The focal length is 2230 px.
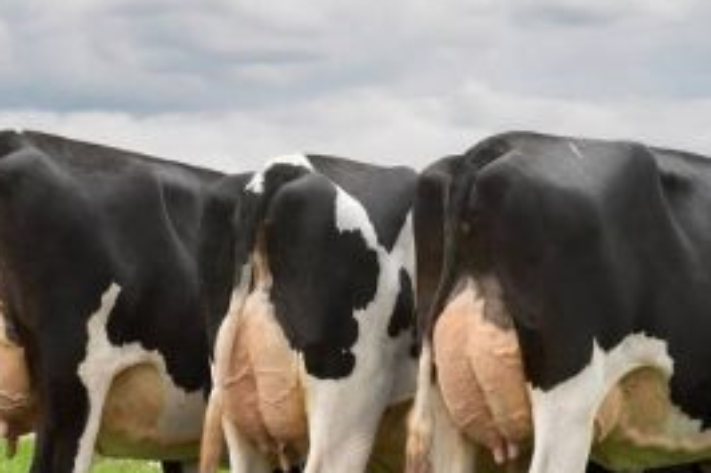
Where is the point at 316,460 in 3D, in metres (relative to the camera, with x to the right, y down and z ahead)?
(-0.23, 1.31, 12.97)

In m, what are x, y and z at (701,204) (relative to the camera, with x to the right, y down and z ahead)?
(2.07, -0.19, 13.46)

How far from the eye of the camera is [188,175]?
14.7 meters

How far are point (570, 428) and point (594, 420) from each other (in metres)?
0.27

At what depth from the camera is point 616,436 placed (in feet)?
42.1

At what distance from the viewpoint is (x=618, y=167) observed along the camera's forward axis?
42.3 ft

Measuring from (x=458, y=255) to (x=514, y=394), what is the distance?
84 centimetres

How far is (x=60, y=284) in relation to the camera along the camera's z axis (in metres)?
13.7

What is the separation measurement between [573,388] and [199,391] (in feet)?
9.85

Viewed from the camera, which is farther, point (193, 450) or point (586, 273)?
point (193, 450)

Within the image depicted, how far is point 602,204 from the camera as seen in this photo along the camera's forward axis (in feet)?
41.1

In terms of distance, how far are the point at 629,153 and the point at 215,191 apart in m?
2.58

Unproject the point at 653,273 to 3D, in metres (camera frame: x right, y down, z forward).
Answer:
(1.69, 0.21, 12.73)

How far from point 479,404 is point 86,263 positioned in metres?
2.76

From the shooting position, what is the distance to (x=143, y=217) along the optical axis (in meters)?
14.1

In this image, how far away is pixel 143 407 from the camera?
14090mm

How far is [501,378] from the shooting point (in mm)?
12323

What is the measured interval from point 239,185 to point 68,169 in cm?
109

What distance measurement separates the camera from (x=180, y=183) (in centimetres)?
1452
